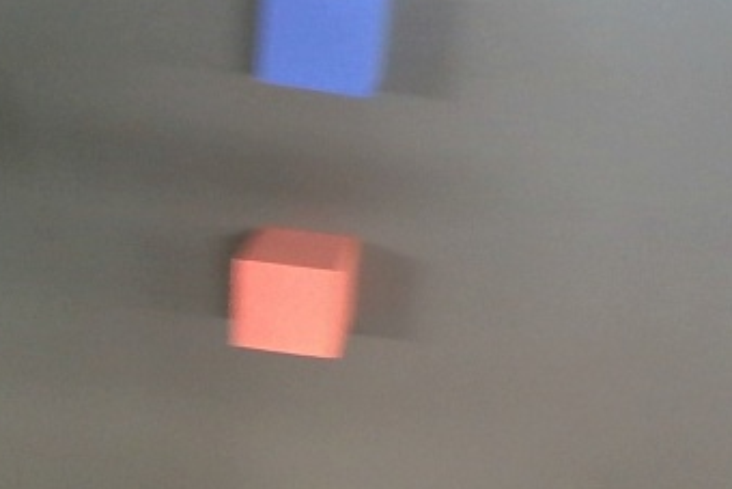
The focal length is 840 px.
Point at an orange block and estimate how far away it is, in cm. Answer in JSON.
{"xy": [293, 278], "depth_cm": 49.9}
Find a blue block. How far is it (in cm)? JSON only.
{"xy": [324, 20], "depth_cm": 44.3}
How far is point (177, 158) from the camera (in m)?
0.54
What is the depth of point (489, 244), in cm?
55.0
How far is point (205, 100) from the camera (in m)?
0.52
